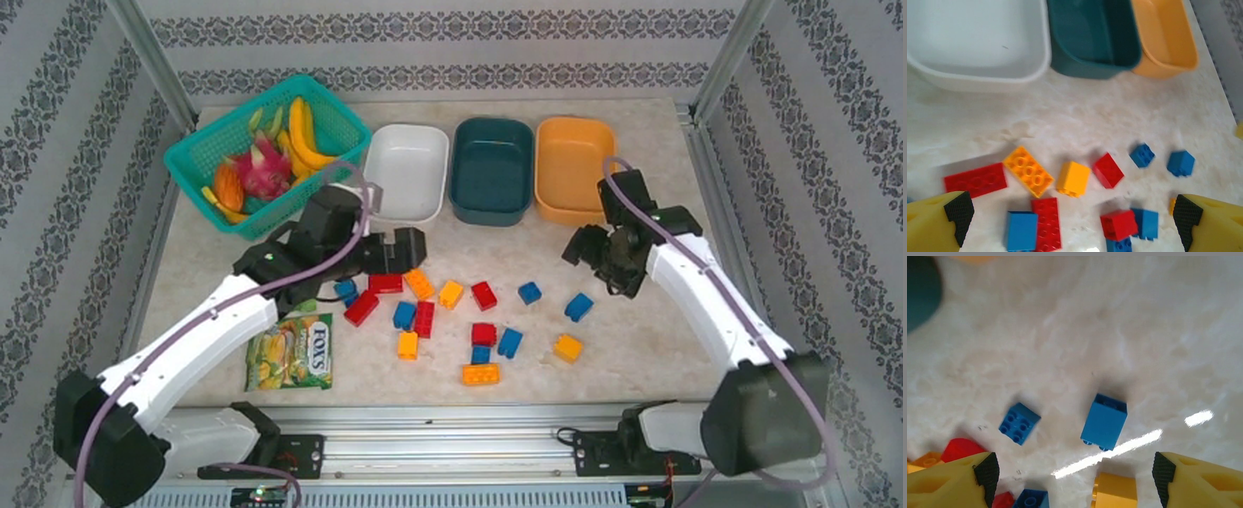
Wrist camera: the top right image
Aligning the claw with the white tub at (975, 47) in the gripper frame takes 5.5 in to the left and 1.8 in up.
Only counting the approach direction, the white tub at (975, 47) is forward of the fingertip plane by 9.6 in.
